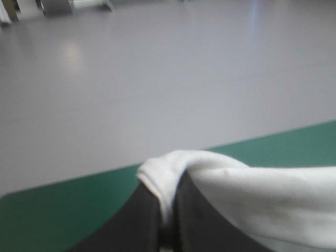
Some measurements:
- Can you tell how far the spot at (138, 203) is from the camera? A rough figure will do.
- 3 inches, roughly.
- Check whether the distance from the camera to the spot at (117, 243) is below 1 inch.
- Nope
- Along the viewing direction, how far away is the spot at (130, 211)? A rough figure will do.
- Roughly 3 inches.
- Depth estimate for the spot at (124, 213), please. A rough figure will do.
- Around 3 inches.
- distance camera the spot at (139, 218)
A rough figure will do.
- Roughly 3 inches from the viewpoint.
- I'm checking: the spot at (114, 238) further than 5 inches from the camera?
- Nope
